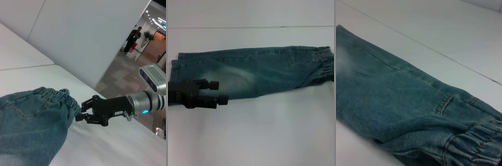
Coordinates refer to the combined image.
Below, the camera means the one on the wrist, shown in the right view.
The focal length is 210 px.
Between the spot at <472, 51> and the spot at <365, 53>, the one more in the foreground is the spot at <365, 53>.
Weighing the spot at <479, 69> against the spot at <442, 99> for camera distance, the nearer is the spot at <442, 99>.
The real-world distance between the spot at <442, 99> and the spot at <472, 51> is approximately 250 mm.
Of the spot at <495, 7> and the spot at <426, 100>, the lower depth value goes to the spot at <426, 100>.
Straight-line distance, the spot at <479, 69> to the spot at <355, 107>: 273 mm.
Looking through the camera, the spot at <355, 107> is about 281 mm away.
The 3D distance between the spot at <365, 53> and the spot at <426, 100> comes to 181 mm.
